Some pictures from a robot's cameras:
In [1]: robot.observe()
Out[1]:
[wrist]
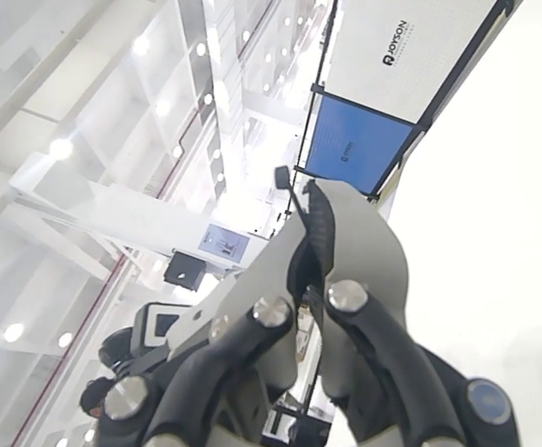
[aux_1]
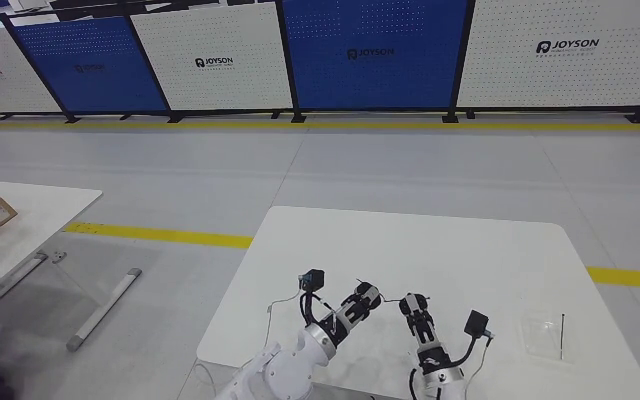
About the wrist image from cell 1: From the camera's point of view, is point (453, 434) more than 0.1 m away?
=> no
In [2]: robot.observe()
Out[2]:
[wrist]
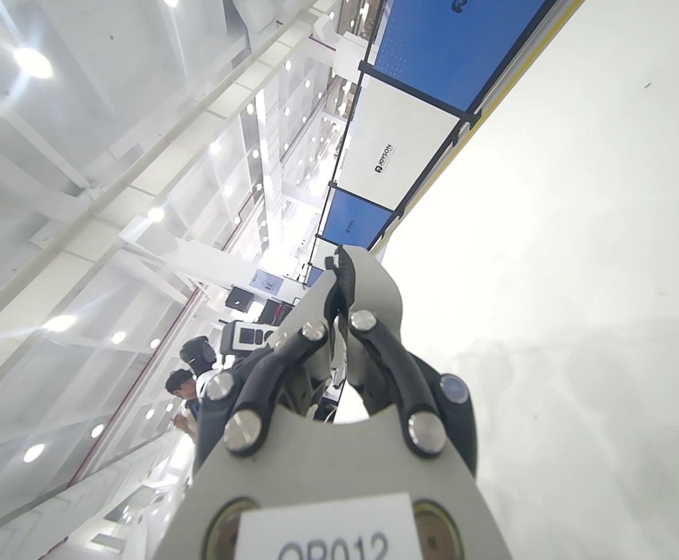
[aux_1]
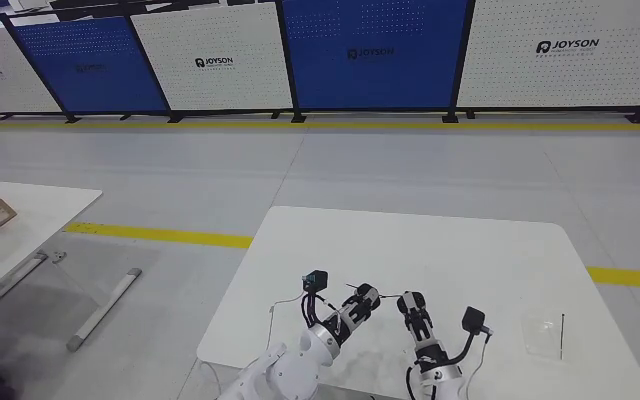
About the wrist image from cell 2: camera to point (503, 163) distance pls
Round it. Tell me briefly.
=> The distance from the camera to point (503, 163) is 0.3 m.
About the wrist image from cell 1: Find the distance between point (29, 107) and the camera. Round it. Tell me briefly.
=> Relative to the camera, point (29, 107) sits at a depth of 3.8 m.
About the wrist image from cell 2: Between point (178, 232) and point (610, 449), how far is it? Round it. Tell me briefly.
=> Measured point to point, point (610, 449) and point (178, 232) are 5.2 m apart.
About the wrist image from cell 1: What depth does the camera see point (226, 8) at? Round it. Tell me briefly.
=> From where the picture was taken, point (226, 8) is about 5.1 m away.
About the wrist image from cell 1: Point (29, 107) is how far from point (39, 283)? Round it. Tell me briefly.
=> From point (39, 283) to point (29, 107) it is 2.1 m.
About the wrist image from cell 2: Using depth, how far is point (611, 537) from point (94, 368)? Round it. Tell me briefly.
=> A straight line from point (611, 537) to point (94, 368) would be 5.8 m long.
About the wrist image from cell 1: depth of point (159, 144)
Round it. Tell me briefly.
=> Point (159, 144) lies at roughly 5.5 m from the camera.
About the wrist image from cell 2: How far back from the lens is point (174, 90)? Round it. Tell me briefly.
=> The depth of point (174, 90) is 3.5 m.
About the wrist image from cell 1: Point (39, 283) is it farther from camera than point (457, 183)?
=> yes
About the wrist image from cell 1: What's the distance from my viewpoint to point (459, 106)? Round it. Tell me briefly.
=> The z-distance from the camera to point (459, 106) is 0.5 m.
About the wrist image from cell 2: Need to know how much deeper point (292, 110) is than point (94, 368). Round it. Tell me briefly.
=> Compared with point (94, 368), point (292, 110) is farther from the lens by 1.8 m.
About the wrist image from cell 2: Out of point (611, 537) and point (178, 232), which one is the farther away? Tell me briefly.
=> Of point (611, 537) and point (178, 232), the more distant from the viewpoint is point (178, 232).
